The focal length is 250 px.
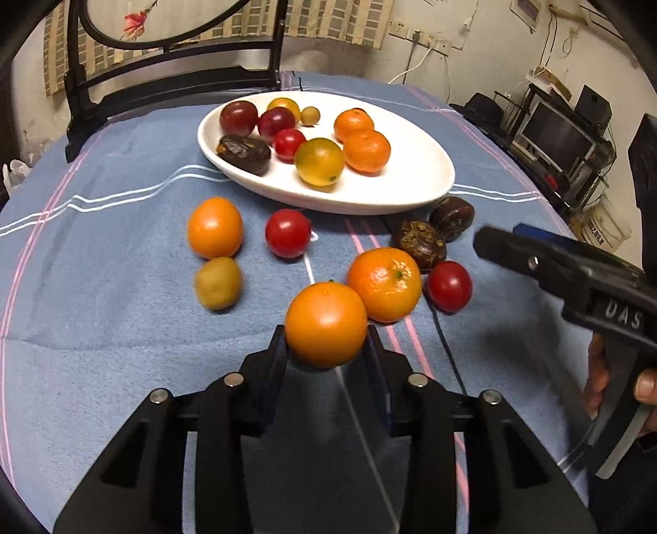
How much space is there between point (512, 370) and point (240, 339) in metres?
0.18

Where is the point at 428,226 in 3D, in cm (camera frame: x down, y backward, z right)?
(-3.2, -17.3, 7.6)

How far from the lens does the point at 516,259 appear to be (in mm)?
95

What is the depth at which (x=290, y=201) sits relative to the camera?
15.9cm

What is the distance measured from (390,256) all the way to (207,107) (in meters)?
0.37

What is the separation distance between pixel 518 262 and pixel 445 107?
0.60 m

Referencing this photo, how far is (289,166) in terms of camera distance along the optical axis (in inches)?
8.26

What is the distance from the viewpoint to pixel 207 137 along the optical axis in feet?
0.61

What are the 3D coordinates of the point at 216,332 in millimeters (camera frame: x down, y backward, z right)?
(33, -124, -58)

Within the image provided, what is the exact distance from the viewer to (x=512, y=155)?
78.4 centimetres

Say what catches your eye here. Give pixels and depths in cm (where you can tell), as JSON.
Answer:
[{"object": "monitor", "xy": [558, 136]}, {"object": "smooth orange fruit", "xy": [326, 324], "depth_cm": 10.1}, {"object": "small brownish fruit", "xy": [217, 283], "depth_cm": 12.0}, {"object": "white oval plate", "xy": [415, 180], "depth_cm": 23.1}, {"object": "mandarin", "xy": [385, 284], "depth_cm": 12.7}]

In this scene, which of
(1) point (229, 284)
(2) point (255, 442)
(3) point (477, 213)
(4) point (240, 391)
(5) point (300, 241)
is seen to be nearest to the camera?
(4) point (240, 391)

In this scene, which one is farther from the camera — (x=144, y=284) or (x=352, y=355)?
(x=144, y=284)

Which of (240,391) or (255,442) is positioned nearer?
(240,391)

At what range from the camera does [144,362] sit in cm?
10.3

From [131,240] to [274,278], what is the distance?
0.377 feet

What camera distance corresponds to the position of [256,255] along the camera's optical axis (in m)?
0.16

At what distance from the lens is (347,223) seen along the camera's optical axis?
187 mm
